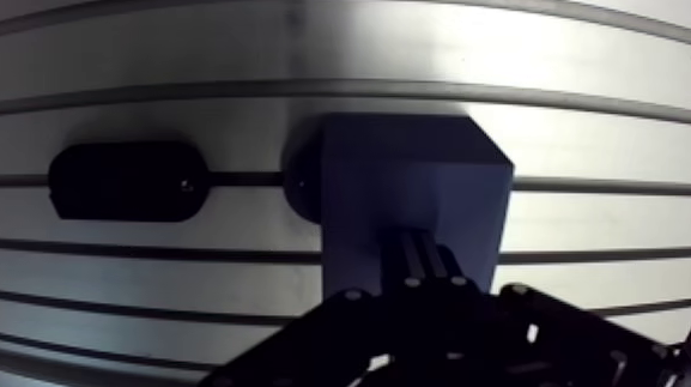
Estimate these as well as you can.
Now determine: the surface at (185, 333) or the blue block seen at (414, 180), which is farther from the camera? The surface at (185, 333)
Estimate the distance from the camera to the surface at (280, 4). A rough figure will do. 207 millimeters
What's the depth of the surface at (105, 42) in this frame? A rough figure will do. 211 millimeters
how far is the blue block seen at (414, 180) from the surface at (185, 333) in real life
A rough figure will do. 211 millimeters
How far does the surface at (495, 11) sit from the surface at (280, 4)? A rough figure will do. 105 millimeters
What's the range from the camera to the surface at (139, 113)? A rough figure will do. 230 millimeters
